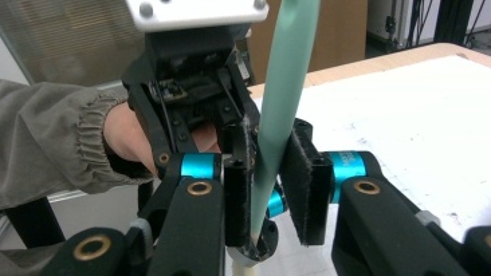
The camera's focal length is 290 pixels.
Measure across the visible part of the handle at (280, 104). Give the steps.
Physical size ≈ 1.1 cm
Edges: (263, 101), (297, 108)
Size in pixels = √((297 - 263)² + (108 - 101)²) = 35 px
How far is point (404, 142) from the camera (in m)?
0.35
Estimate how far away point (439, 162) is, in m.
0.31
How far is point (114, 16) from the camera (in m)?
2.33
